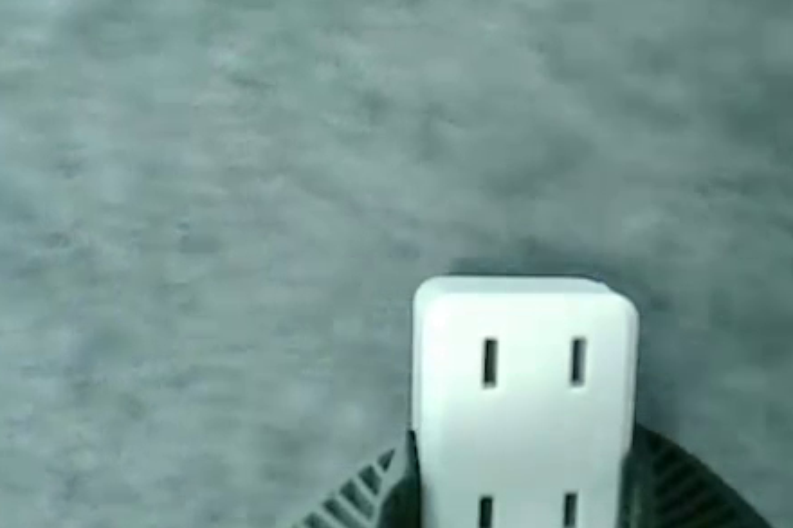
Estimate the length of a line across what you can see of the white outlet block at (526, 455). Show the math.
Physical size ≈ 2.9 cm
Endpoints: (419, 453), (626, 457)
Size in pixels = √((626 − 419)² + (457 − 453)²) = 207 px
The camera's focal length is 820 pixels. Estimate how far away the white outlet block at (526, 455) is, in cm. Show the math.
Distance from the camera = focal length × physical size / size in pixels = 820 × 2.9 / 207 = 11.5 cm
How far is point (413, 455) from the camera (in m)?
0.118
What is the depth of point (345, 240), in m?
0.143
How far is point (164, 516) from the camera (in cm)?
14.0
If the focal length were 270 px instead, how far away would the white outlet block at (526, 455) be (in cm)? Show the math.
Distance from the camera = focal length × physical size / size in pixels = 270 × 2.9 / 207 = 3.8 cm
